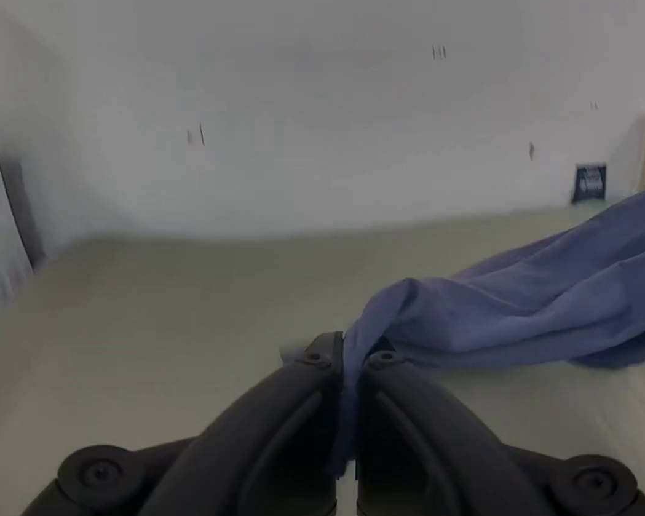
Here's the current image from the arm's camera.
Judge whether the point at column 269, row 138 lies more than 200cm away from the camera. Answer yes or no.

no

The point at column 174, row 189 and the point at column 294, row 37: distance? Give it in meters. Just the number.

0.503

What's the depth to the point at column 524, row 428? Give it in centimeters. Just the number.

36.0

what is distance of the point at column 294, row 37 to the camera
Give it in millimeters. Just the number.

710

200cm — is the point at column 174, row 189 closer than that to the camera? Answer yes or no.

yes

